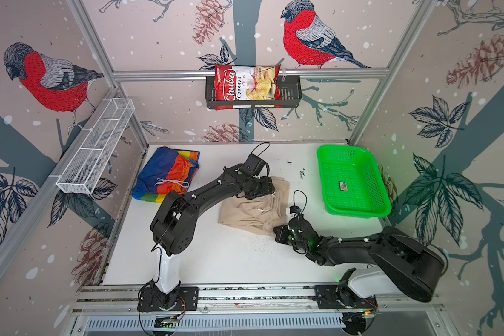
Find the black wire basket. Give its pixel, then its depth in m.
(291, 96), 0.972 m
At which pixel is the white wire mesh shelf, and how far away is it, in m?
(112, 116), 0.922 m
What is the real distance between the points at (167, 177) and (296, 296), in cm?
73.9
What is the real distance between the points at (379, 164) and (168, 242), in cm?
103.2
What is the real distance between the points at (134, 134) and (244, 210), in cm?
74.9
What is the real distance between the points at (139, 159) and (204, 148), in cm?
37.1
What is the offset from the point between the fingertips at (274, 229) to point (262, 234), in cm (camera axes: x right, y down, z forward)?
-5.1, 1.5, -2.0
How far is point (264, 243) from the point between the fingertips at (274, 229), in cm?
7.3
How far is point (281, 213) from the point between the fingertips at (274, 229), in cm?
7.4
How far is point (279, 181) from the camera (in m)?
1.054
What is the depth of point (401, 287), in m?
0.458
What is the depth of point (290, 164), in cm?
115.5
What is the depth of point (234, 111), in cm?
115.6
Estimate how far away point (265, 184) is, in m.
0.807
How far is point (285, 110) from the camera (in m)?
1.160
